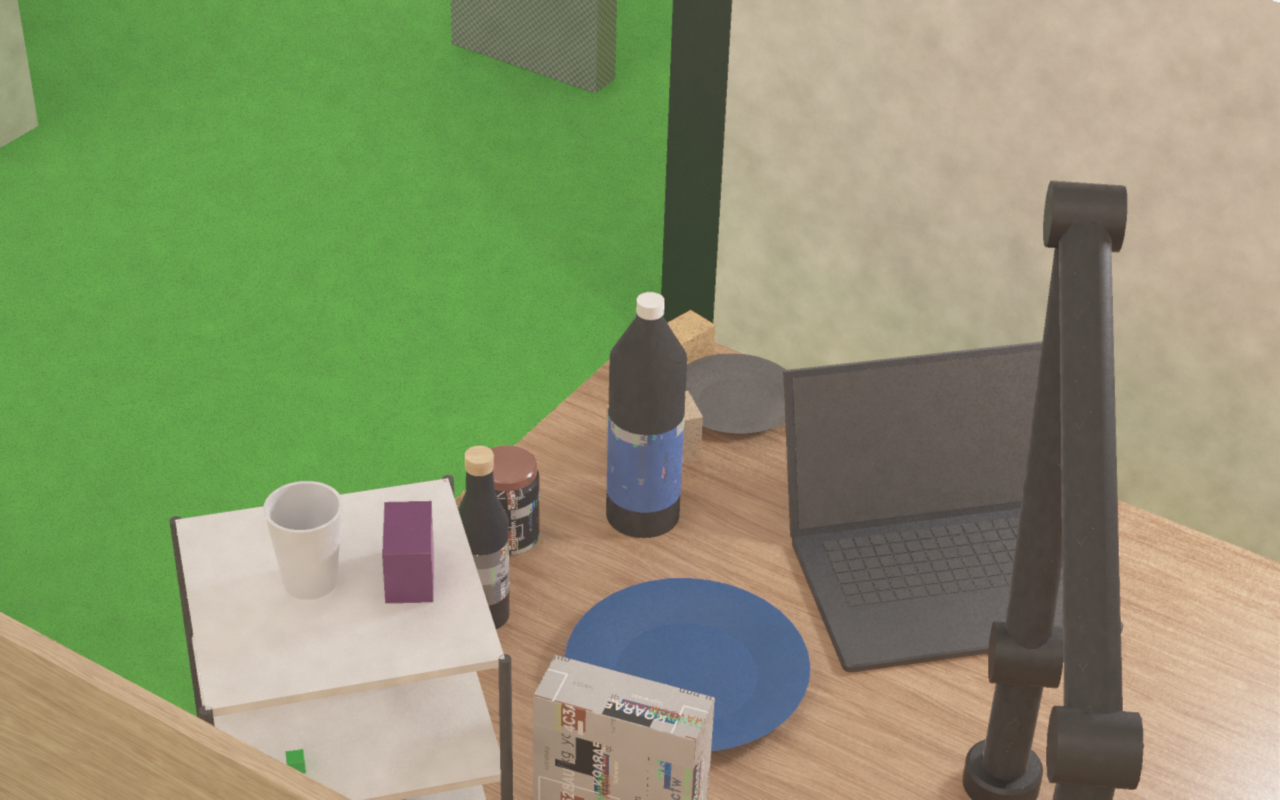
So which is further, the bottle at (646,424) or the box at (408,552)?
the bottle

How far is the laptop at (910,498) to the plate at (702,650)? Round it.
34 cm

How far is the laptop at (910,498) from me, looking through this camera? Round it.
254 cm

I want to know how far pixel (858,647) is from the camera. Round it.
238 cm

